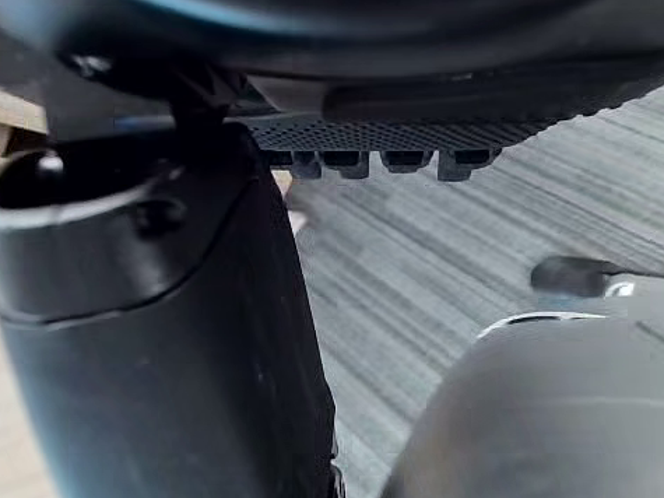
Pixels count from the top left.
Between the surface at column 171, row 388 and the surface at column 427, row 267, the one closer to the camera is the surface at column 171, row 388.
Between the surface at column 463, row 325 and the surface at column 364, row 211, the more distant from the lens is the surface at column 364, row 211.
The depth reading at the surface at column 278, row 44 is 49 millimetres.
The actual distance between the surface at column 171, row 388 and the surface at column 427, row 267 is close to 704 millimetres.
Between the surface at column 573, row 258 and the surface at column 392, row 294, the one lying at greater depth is the surface at column 392, row 294.
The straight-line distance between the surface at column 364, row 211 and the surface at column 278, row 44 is 753 millimetres.
